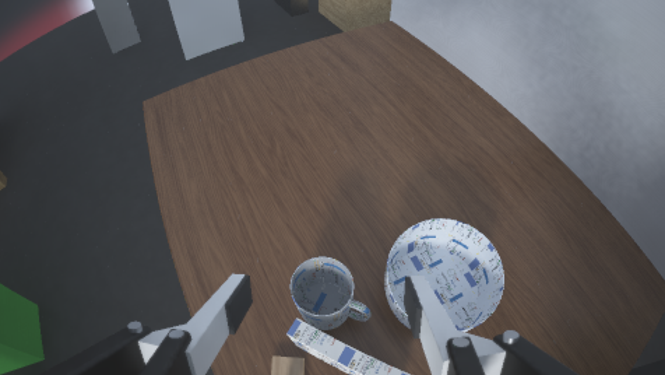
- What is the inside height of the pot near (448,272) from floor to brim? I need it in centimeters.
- 7.5 centimeters
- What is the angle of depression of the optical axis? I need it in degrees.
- 55 deg
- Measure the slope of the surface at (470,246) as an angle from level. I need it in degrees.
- 82 deg
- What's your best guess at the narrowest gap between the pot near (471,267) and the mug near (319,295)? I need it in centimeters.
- 3.1 centimeters
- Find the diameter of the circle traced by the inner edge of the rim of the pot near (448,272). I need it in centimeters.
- 16.3 centimeters
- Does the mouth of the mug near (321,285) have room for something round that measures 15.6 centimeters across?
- no
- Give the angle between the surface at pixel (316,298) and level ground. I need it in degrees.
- 0 deg
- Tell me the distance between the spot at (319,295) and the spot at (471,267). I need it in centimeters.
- 24.1 centimeters
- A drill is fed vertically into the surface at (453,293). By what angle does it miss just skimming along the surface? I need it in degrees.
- 90 deg
